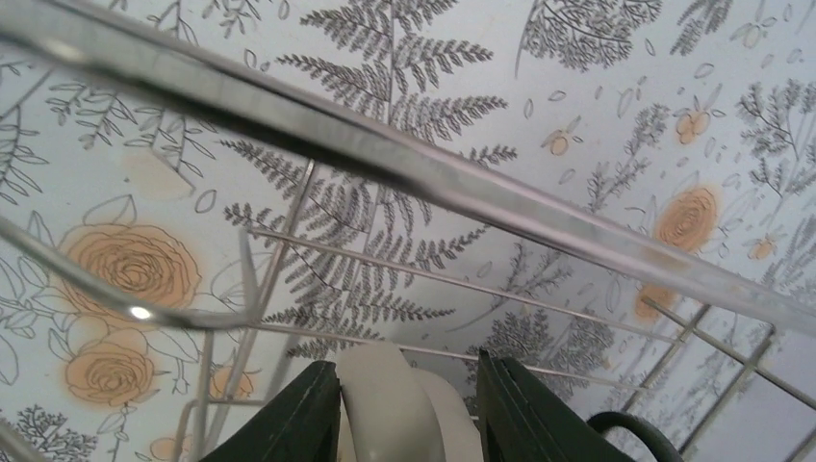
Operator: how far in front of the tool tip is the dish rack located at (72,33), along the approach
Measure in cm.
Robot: 4.2 cm
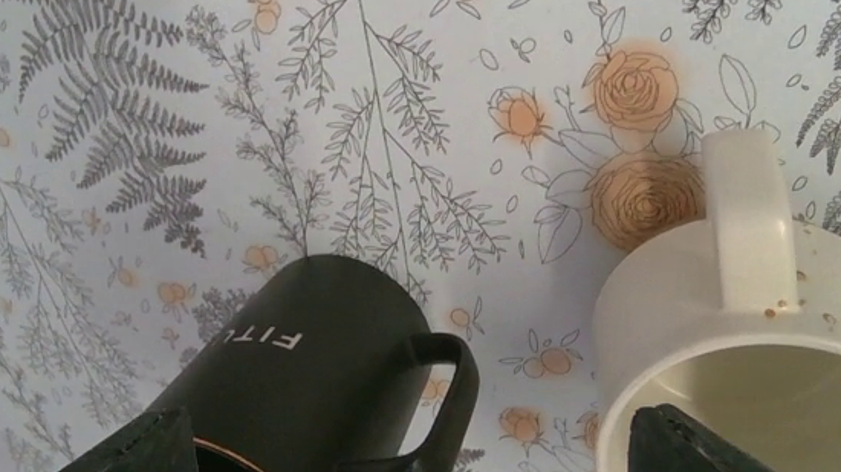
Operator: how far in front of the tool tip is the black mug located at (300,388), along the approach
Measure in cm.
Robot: 9.3 cm
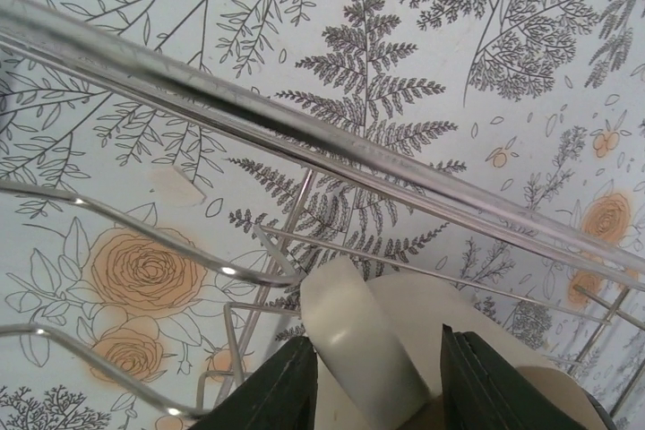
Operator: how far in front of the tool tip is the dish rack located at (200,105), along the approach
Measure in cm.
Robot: 6.5 cm
